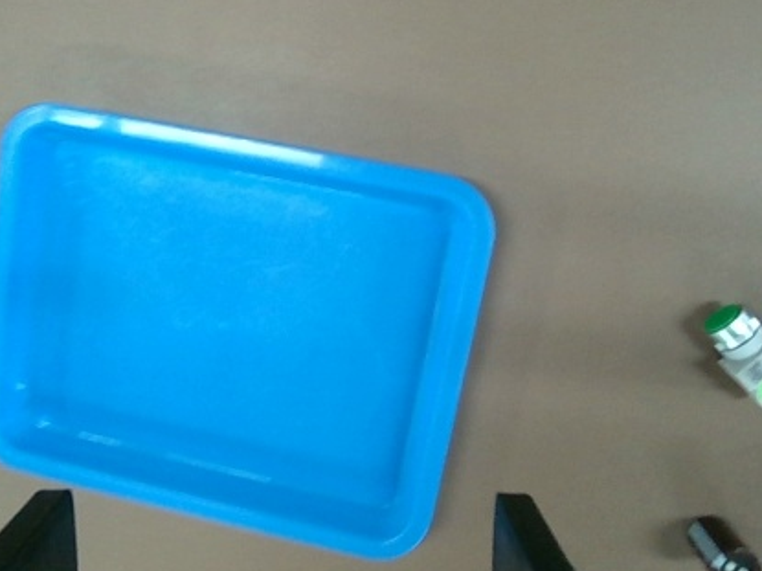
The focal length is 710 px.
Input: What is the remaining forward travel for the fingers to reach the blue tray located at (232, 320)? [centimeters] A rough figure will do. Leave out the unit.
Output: 34
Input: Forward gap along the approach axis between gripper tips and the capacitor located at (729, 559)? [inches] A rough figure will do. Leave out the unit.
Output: 10
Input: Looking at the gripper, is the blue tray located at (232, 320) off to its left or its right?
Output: left
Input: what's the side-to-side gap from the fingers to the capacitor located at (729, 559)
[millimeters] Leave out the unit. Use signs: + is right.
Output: 257
